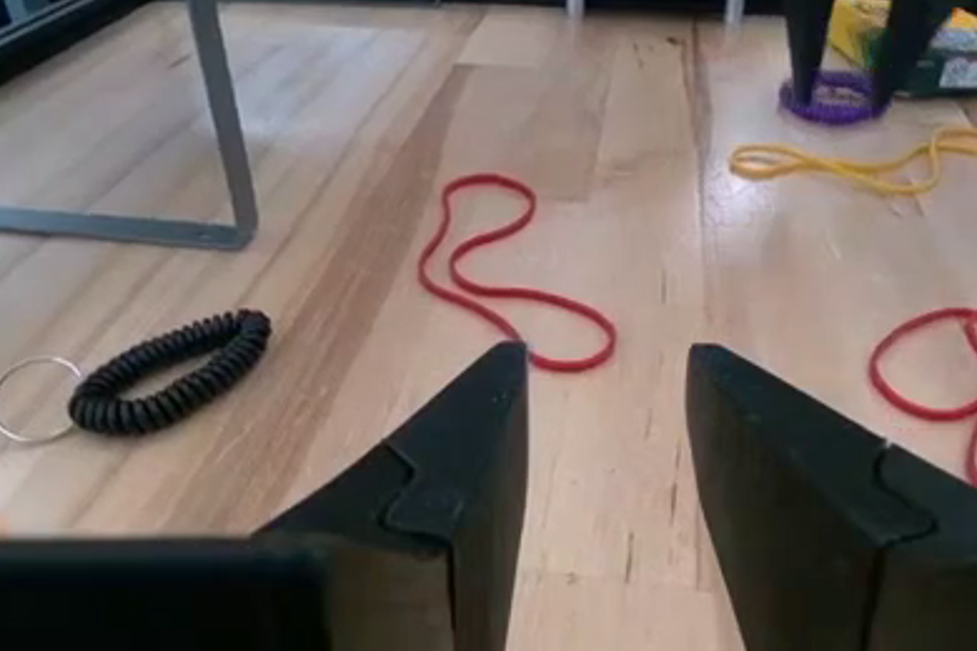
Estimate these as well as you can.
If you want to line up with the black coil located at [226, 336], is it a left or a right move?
left

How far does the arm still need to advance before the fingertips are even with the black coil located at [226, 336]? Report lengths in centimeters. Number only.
13.9

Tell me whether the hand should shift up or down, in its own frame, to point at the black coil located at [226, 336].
down

